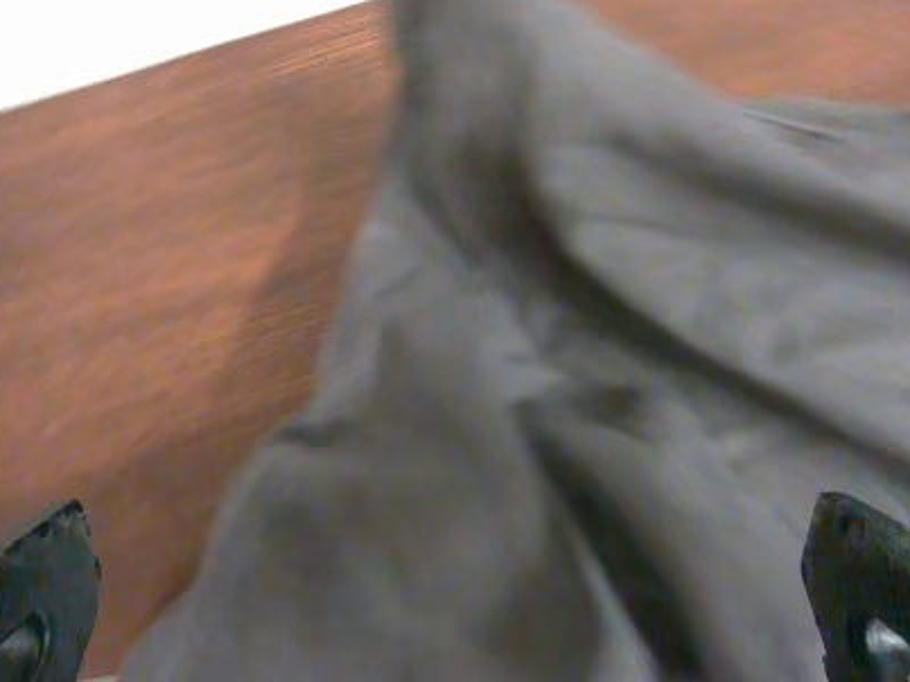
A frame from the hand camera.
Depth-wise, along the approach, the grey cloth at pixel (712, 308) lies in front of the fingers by 0.114 m.
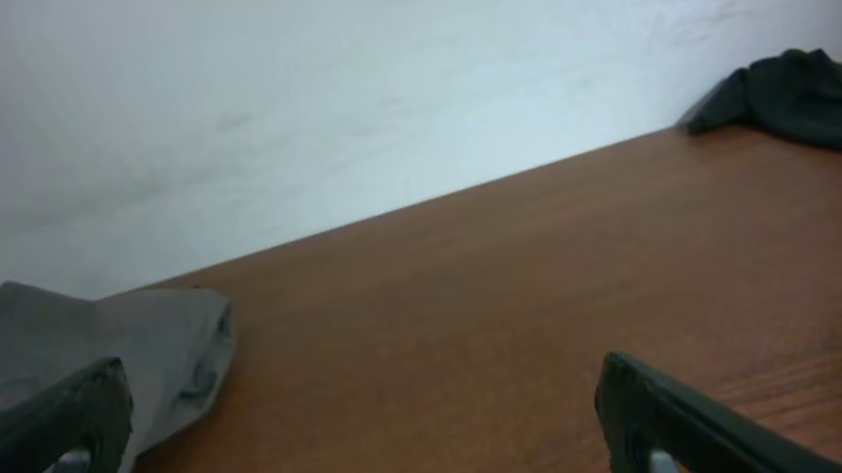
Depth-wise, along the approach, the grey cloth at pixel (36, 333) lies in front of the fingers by 0.257 m.
